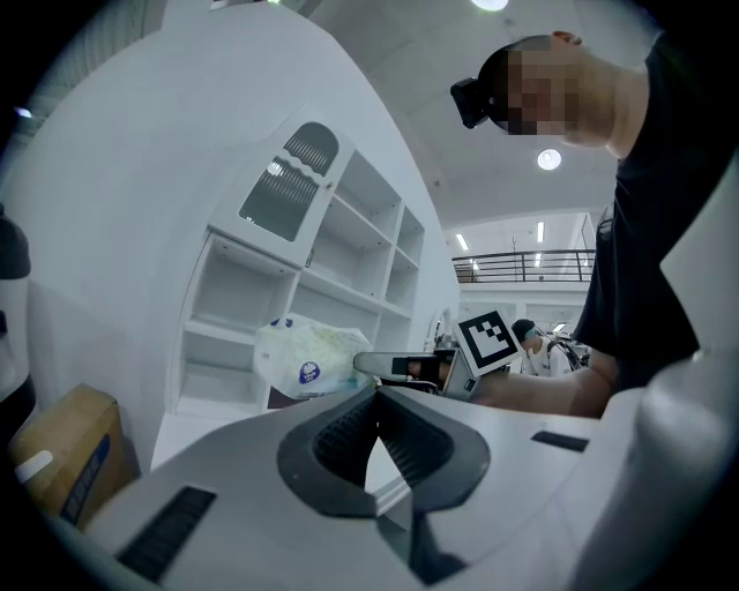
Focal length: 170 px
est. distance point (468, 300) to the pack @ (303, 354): 458.3 cm
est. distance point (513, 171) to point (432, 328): 479.1 cm
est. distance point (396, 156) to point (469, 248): 486.7 cm
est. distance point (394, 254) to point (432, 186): 488.4 cm
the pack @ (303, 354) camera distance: 17.3 cm
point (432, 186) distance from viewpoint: 443.4 cm
